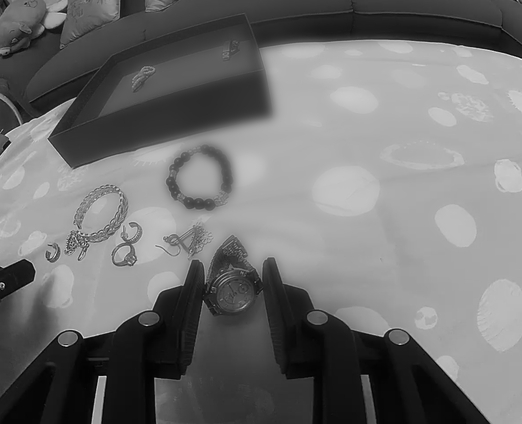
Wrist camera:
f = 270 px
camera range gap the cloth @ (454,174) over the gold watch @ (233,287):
47 mm
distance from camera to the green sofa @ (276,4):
670 mm
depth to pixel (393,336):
73 mm
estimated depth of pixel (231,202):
195 mm
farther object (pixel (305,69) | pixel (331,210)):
pixel (305,69)
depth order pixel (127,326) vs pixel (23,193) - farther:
pixel (23,193)
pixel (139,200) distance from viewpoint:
213 mm
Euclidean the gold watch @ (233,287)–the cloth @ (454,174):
181 mm
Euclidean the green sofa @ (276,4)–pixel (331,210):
807 mm
